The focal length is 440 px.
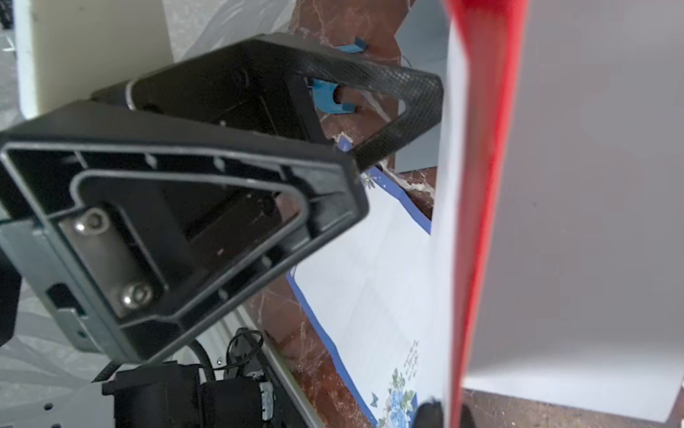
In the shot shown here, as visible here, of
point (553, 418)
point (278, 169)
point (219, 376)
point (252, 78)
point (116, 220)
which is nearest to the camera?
point (278, 169)

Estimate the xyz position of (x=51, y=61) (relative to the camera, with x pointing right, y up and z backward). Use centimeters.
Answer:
(-8.0, 4.1, -14.5)

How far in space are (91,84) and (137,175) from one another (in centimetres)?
6.1

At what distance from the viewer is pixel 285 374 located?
51.9 cm

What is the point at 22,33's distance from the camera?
0.458 feet

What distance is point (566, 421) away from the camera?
0.250 m

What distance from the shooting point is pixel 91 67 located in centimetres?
15.4

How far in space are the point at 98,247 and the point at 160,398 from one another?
0.374 metres

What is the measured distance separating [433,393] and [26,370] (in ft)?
2.656

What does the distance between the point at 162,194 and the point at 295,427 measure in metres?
0.398

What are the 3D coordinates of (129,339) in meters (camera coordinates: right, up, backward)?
(-0.052, -0.029, -0.133)

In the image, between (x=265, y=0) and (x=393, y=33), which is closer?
(x=393, y=33)

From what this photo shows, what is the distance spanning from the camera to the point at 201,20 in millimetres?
666

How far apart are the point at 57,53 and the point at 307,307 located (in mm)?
382

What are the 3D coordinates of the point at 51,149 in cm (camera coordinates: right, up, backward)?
(-6.3, 1.4, -11.6)

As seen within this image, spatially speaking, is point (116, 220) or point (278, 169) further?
point (116, 220)

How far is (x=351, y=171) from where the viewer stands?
98 mm

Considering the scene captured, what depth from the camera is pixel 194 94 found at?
160 mm

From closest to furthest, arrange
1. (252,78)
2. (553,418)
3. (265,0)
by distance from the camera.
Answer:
(252,78) < (553,418) < (265,0)

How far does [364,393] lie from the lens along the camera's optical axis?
402 mm

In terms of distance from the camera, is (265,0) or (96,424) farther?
(265,0)

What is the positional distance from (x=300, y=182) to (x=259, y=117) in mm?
89

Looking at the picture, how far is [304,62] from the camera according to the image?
0.169 m
